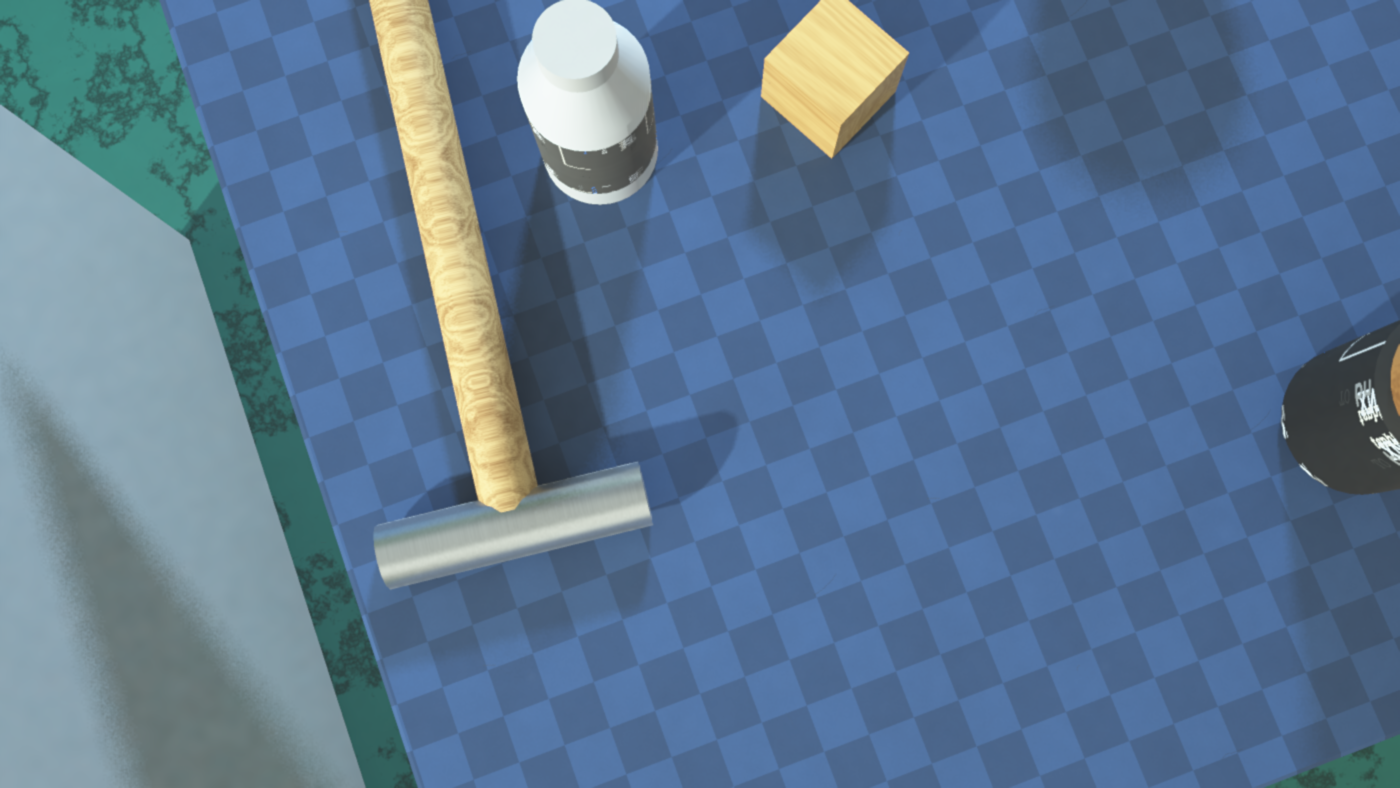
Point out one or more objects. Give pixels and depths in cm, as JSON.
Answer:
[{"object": "block", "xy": [832, 73], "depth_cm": 56.2}]

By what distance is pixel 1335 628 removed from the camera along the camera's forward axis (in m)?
0.567

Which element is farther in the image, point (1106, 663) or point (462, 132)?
point (462, 132)

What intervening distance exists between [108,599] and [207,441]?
1.064 ft

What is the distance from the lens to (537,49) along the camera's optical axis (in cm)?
48.6

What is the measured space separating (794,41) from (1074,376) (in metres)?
0.184

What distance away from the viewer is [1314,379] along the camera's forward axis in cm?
54.9

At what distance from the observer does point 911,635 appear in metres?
0.567

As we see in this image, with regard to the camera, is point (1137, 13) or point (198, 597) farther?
point (198, 597)

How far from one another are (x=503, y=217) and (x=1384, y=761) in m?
1.050

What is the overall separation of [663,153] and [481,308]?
0.108 meters

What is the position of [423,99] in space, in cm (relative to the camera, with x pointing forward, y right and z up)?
(57.9, -11.7, 12.4)

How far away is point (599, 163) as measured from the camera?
54.4 centimetres

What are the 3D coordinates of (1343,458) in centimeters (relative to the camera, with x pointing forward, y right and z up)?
(53.4, 25.0, -2.5)

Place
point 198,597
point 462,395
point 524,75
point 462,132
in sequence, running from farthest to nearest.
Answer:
point 198,597 > point 462,132 > point 462,395 > point 524,75

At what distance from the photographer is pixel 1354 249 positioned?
0.592 m

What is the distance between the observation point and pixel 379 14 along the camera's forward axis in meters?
0.588

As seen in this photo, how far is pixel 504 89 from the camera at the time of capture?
0.606 metres
